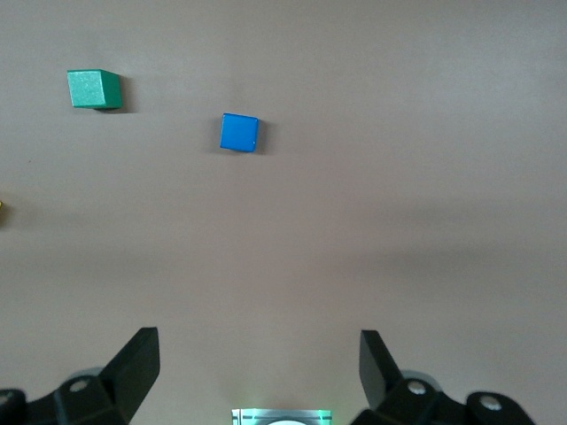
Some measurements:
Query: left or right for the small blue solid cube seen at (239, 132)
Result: Left for the small blue solid cube seen at (239, 132).
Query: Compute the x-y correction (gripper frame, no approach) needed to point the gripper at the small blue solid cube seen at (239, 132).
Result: The sideways and vertical offset from the gripper's axis to the small blue solid cube seen at (239, 132) is 2.1 in left and 5.4 in up.
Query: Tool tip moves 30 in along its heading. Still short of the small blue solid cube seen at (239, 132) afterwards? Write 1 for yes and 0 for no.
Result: 0
